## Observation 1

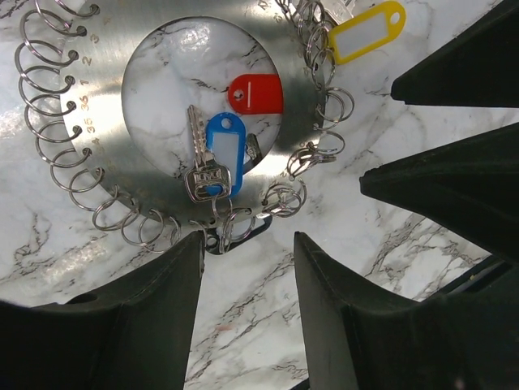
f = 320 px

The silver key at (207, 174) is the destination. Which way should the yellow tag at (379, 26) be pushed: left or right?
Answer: Left.
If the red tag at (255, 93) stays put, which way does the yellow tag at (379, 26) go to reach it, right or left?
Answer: Left.
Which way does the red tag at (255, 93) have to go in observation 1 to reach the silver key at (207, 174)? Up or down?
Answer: Down.
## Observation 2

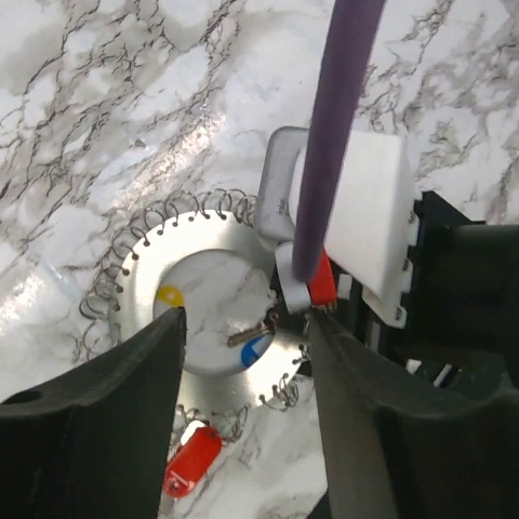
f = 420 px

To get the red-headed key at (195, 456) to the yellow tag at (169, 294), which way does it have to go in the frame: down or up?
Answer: Up.
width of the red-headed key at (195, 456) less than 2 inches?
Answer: Yes.
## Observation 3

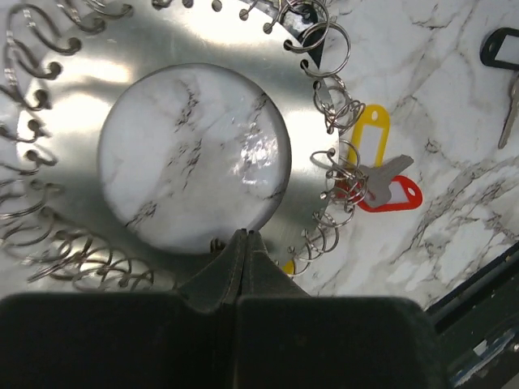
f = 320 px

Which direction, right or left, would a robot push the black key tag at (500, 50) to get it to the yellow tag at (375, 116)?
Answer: Left.
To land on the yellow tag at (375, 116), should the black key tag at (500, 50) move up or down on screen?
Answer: Down.
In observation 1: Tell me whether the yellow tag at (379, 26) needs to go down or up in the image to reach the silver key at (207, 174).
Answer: Down.
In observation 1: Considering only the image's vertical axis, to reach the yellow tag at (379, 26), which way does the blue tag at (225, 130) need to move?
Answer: Up.
